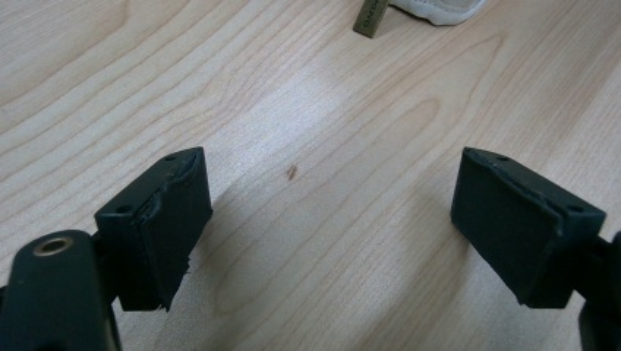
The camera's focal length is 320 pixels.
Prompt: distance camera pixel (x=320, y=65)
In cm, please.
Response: about 12.9 centimeters

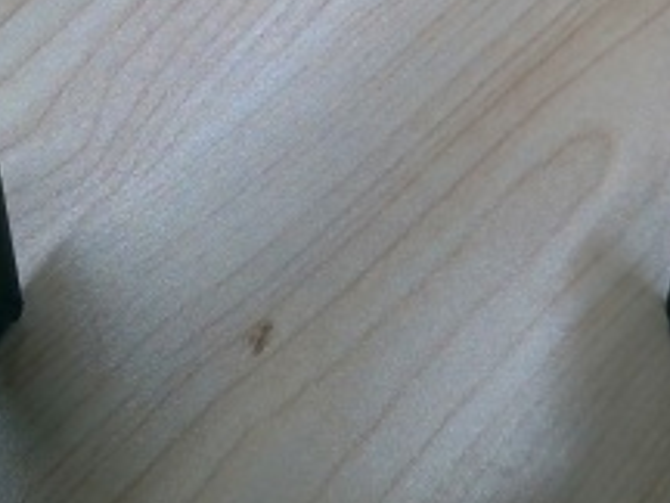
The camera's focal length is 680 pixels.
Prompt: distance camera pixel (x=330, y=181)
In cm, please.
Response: about 10.4 centimeters

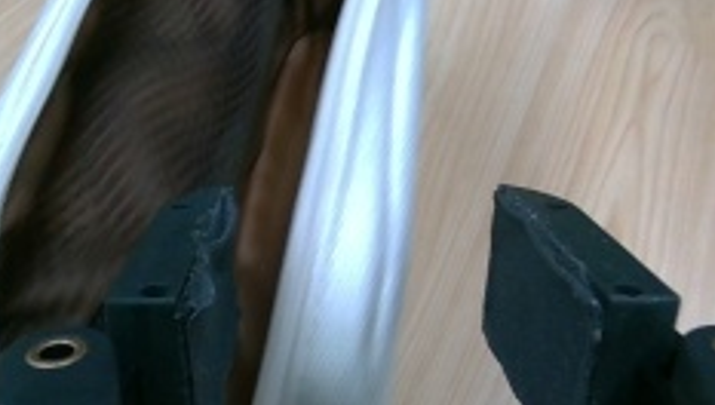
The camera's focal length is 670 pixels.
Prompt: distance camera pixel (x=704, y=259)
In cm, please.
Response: about 21.3 centimeters

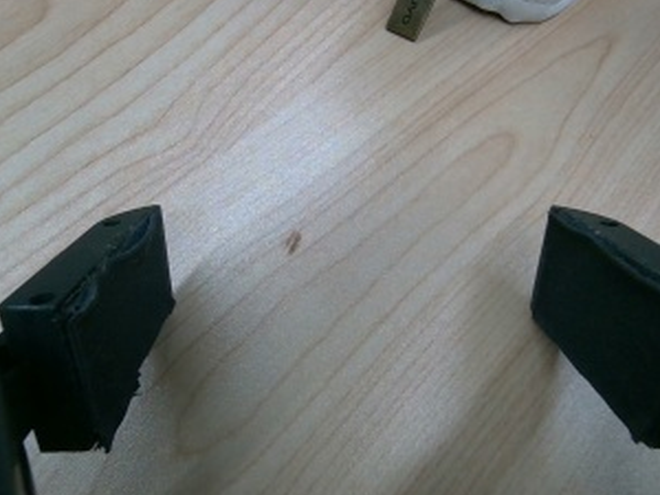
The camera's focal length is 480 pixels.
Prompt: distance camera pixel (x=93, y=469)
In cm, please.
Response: about 8.9 centimeters

